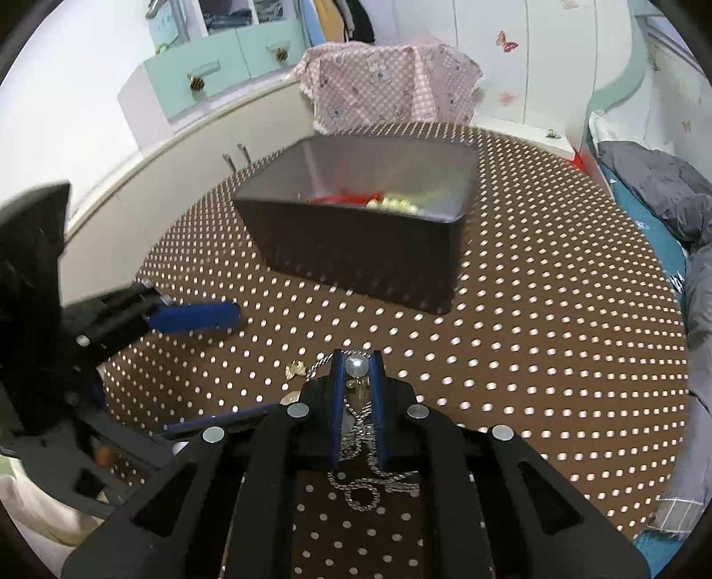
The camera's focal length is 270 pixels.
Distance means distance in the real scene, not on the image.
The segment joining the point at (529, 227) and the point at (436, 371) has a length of 14 centimeters.
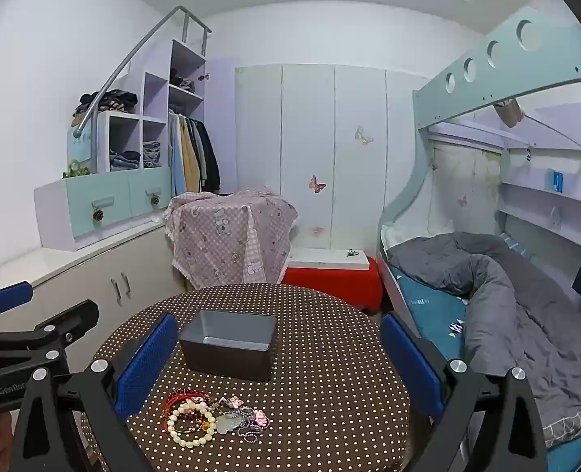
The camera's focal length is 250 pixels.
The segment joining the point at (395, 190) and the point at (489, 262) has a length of 102 centimeters.
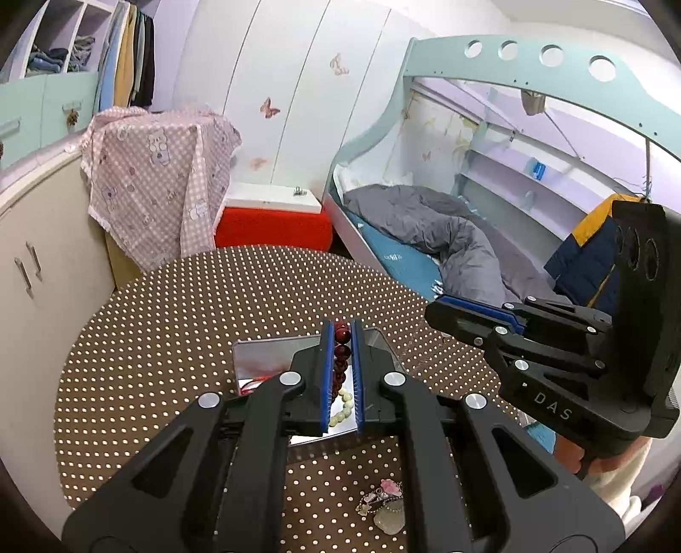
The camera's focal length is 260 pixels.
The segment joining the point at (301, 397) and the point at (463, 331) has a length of 10 centimeters.
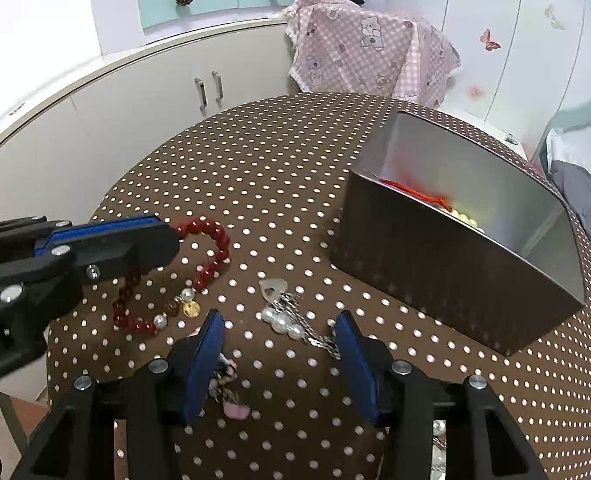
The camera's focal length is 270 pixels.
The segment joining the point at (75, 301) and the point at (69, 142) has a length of 58 centimeters.
